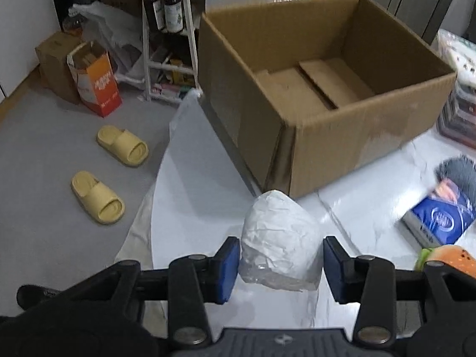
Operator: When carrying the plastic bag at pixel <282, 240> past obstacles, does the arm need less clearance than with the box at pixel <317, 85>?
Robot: yes
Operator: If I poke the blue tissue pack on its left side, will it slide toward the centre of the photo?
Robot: no
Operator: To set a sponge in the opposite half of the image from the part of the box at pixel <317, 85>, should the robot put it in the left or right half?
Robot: left
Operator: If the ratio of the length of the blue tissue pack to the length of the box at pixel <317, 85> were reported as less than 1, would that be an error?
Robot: no
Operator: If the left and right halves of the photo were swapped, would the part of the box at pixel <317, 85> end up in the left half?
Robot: yes
